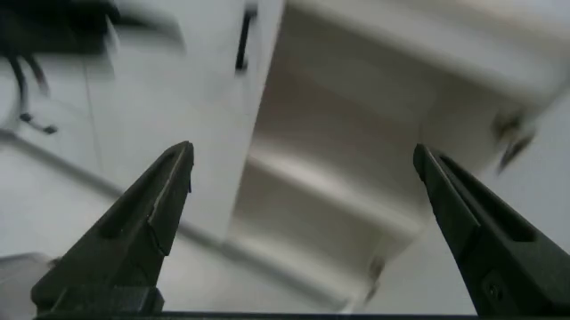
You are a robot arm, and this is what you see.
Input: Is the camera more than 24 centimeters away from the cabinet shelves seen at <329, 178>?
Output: yep
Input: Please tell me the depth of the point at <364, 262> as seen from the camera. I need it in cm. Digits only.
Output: 74.7
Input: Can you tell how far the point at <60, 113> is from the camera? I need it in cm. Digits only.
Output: 76.9
